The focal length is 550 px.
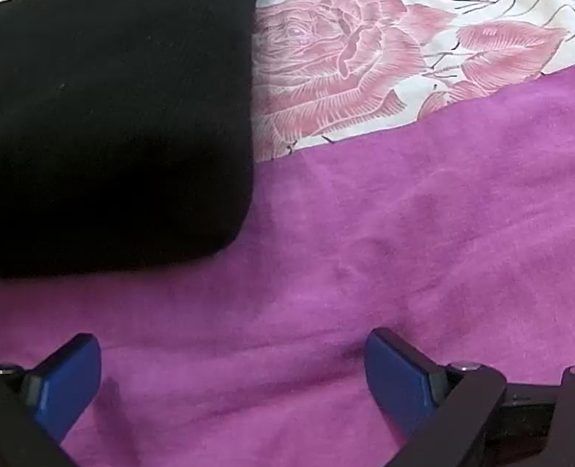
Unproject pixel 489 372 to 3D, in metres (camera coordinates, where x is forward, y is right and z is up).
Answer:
(0.093, 0.037, -0.025)

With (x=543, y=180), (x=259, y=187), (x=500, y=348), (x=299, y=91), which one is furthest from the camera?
(x=299, y=91)

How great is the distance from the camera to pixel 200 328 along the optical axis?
0.551 feet

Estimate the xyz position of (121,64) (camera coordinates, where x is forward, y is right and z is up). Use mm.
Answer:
(152, -49, 51)

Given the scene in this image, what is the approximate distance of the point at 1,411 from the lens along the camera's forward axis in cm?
7.2

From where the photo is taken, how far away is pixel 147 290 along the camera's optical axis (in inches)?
7.00

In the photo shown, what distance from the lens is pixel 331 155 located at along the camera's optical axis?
0.19m

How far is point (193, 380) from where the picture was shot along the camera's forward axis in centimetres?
15.9

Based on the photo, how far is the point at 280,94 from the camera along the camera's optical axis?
0.709ft

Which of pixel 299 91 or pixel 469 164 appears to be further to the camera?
pixel 299 91

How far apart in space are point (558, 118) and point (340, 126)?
3.17 inches

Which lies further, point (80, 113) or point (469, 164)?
point (469, 164)

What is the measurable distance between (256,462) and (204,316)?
50mm

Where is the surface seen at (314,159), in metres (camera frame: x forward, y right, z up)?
(0.193, 0.010, 0.026)

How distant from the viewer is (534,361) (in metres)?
0.13

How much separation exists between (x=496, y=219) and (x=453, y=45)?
89mm

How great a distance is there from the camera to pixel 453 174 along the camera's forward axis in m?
0.17

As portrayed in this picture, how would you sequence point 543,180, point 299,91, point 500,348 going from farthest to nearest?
point 299,91, point 543,180, point 500,348

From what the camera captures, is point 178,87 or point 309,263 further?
point 309,263

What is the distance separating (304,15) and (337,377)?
0.18 meters

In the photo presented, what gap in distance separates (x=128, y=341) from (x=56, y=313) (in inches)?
1.29

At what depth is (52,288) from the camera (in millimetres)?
185

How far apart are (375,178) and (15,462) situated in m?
0.15
